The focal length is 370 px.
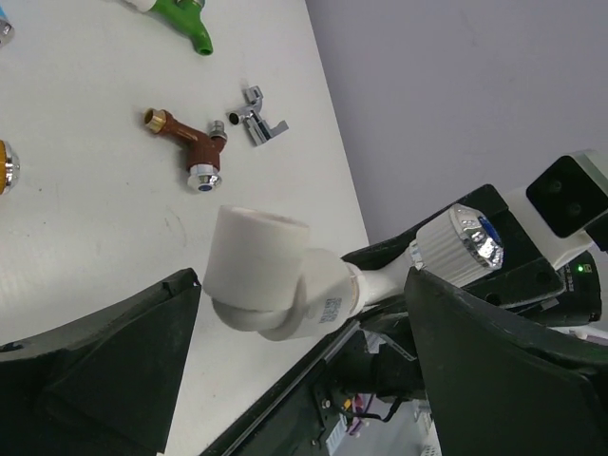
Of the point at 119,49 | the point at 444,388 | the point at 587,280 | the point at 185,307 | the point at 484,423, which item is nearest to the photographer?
the point at 484,423

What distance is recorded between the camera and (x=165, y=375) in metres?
0.114

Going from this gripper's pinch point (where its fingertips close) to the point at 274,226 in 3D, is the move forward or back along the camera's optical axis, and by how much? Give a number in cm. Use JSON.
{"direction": "back", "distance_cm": 2.8}

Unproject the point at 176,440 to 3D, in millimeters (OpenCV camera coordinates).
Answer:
(-125, 199, 356)

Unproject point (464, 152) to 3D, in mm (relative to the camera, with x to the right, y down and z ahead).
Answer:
(317, -163, 745)

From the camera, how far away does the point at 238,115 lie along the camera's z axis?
0.503m

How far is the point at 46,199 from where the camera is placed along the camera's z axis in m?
0.298

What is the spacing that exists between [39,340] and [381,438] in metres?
0.755

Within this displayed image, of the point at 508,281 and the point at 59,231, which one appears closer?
the point at 508,281

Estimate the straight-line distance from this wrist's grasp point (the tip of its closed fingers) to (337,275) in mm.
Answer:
16

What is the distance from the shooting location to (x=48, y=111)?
0.312 m

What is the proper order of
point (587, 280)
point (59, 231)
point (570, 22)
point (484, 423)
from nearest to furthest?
point (484, 423) < point (587, 280) < point (59, 231) < point (570, 22)

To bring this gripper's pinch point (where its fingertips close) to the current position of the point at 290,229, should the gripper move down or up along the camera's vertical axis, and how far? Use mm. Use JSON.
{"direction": "up", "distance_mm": 19}

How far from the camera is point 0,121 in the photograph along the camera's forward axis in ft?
0.922

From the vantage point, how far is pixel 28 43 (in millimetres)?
308

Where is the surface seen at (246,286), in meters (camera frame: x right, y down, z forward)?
(-0.020, 0.017, 0.124)

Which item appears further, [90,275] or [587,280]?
[90,275]

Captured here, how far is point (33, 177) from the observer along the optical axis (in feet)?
0.961

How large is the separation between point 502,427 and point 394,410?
531mm

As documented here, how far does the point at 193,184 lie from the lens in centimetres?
41.4

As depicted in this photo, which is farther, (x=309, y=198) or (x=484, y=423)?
(x=309, y=198)

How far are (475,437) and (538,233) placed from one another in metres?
0.191

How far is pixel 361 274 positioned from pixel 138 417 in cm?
11.0

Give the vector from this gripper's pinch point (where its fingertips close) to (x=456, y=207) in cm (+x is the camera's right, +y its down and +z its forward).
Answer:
(7.8, -3.1, 4.1)

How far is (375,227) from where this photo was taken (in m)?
0.868

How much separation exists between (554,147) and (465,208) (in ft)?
2.037

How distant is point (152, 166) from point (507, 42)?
0.659m
